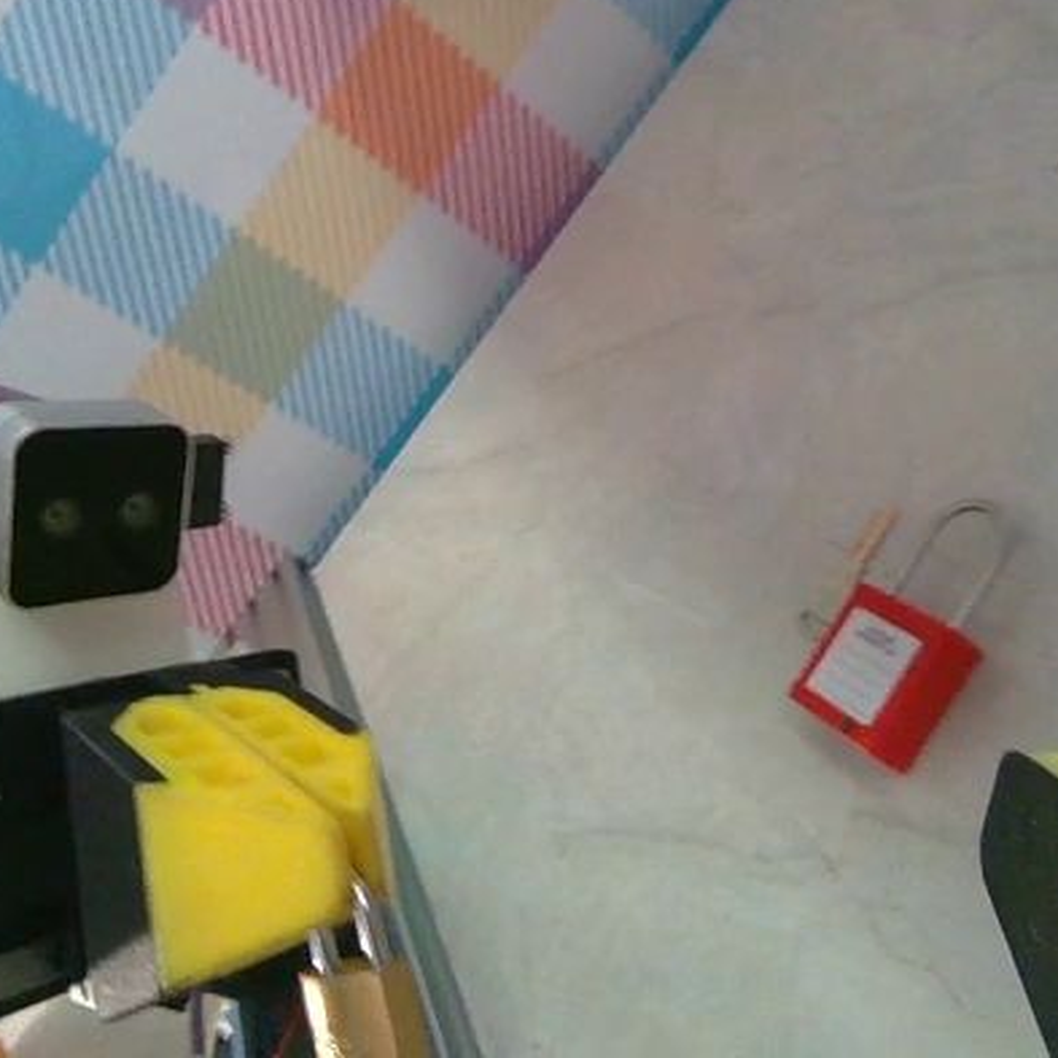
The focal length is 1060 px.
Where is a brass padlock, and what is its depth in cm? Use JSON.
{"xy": [362, 1002], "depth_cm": 17.4}
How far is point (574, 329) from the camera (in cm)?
60.8
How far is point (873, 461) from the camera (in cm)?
38.8
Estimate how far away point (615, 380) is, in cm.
54.9
